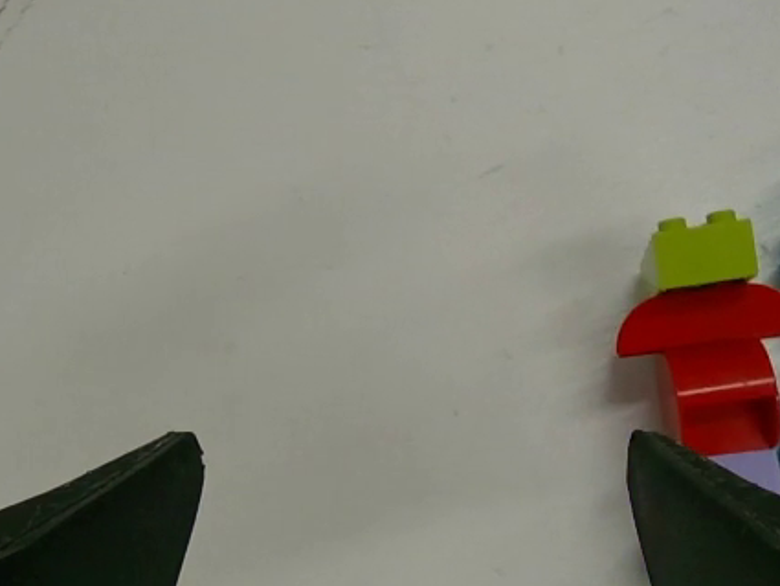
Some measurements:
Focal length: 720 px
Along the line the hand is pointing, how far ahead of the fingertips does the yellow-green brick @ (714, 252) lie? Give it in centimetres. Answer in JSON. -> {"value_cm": 9.5}
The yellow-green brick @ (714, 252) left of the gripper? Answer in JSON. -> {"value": false}
